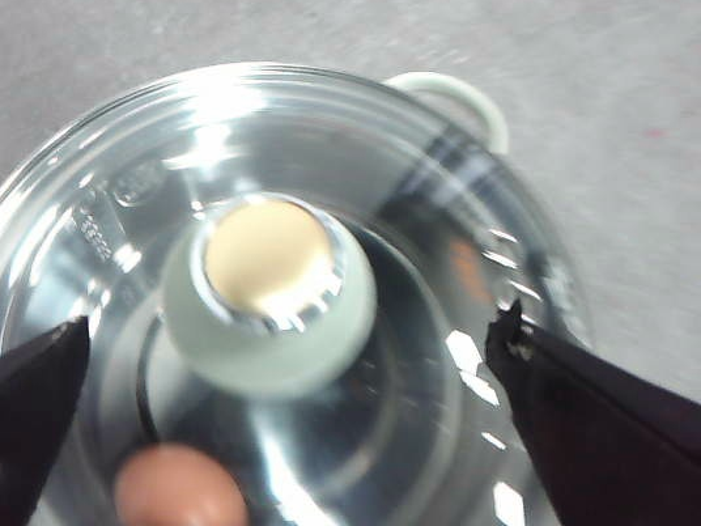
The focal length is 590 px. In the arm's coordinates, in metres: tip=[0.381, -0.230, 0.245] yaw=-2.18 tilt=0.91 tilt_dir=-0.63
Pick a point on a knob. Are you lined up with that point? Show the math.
Knob: pixel (267, 305)
Spot straight below the gripper: (286, 465)
Offset right in the picture ≈ -0.007 m
Offset up in the picture ≈ 0.023 m
Picture right, in the arm's axes = (cos(yaw), sin(yaw)) = (cos(-2.18), sin(-2.18)) = (-0.572, -0.820)
Picture up, in the arm's axes = (-sin(yaw), cos(yaw)) = (0.820, -0.572)
Move = offset right × picture right + offset up × picture up = -0.007 × (-0.572, -0.820) + 0.023 × (0.820, -0.572) = (0.023, -0.007) m
Goal = tip + move = (0.381, -0.230) + (0.023, -0.007) = (0.404, -0.237) m
Distance to move = √(0.023² + (-0.007)²) = 0.024 m
Lined up (within 0.02 m)? 0.024 ≥ 0.02, so no
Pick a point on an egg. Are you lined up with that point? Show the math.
Egg: pixel (179, 491)
Spot straight below the gripper: (286, 465)
Offset right in the picture ≈ -0.044 m
Offset up in the picture ≈ -0.016 m
Picture right, in the arm's axes = (cos(yaw), sin(yaw)) = (cos(-2.18), sin(-2.18)) = (-0.572, -0.820)
Picture up, in the arm's axes = (-sin(yaw), cos(yaw)) = (0.820, -0.572)
Move = offset right × picture right + offset up × picture up = -0.044 × (-0.572, -0.820) + (-0.016) × (0.820, -0.572) = (0.012, 0.045) m
Goal = tip + move = (0.381, -0.230) + (0.012, 0.045) = (0.393, -0.185) m
Distance to move = √(0.012² + 0.045²) = 0.047 m
Lined up (within 0.02 m)? 0.047 ≥ 0.02, so no
